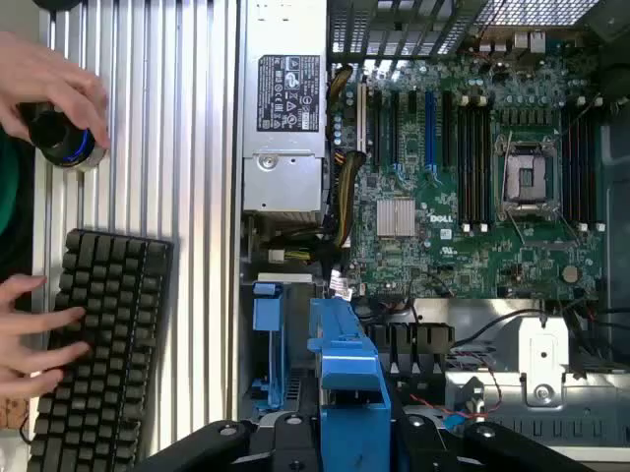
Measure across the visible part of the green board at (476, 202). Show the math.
Actual span ≈ 28.1 cm
Edges: (476, 61), (476, 298)
Span in pixels = 298 − 61 = 237 px
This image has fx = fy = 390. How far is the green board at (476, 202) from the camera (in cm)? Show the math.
Depth = focal length × actual span ÷ span in pixels = 390 × 28.1 ÷ 237 = 46.2 cm
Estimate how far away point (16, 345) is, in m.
0.397
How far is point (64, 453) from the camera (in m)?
0.432
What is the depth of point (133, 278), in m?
0.438
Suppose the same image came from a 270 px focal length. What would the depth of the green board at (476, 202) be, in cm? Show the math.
Depth = focal length × actual span ÷ span in pixels = 270 × 28.1 ÷ 237 = 32.0 cm
